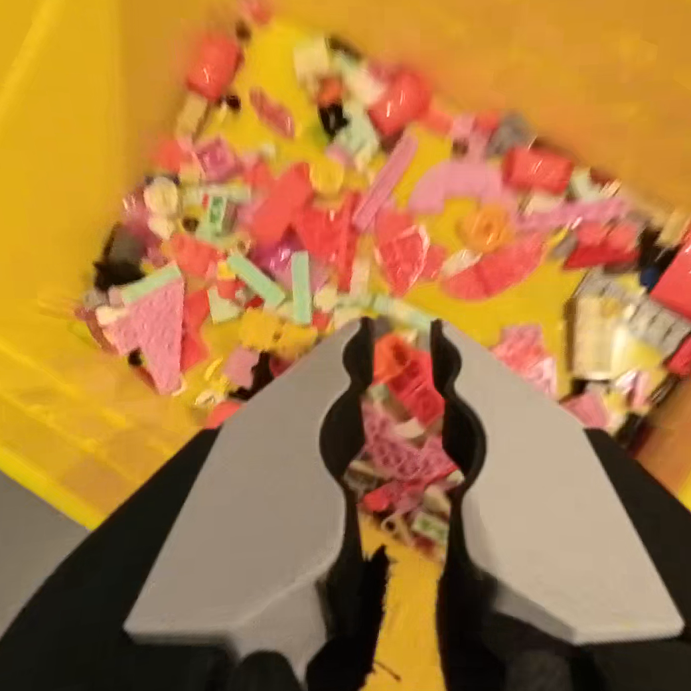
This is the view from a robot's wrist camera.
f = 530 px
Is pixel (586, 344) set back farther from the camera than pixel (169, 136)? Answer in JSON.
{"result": false}

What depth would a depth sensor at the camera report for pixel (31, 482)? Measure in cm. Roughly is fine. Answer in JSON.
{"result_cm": 17}

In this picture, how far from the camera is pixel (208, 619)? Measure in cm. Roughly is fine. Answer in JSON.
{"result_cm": 6}

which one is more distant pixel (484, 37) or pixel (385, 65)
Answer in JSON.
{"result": "pixel (385, 65)"}

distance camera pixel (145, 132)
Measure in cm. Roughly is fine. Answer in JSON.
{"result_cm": 27}

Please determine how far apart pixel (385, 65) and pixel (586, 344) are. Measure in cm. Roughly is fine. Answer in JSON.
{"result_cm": 15}

